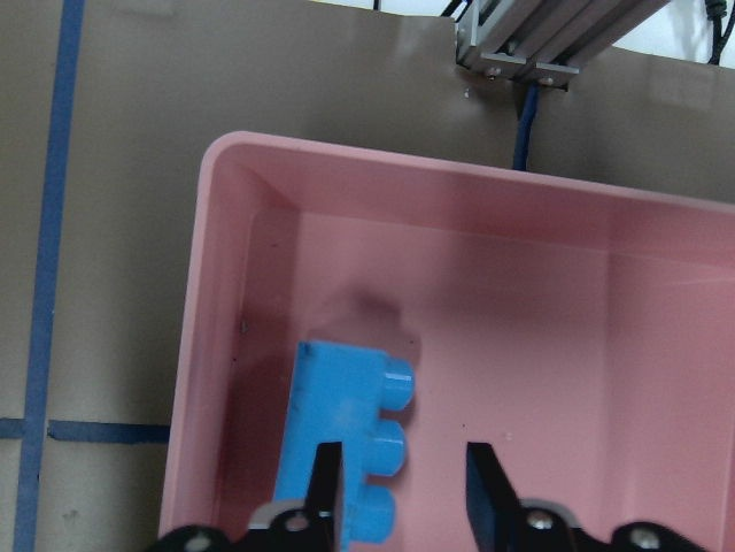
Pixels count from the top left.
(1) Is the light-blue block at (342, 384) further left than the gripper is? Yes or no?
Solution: Yes
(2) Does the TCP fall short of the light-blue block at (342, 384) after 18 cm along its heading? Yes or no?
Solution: No
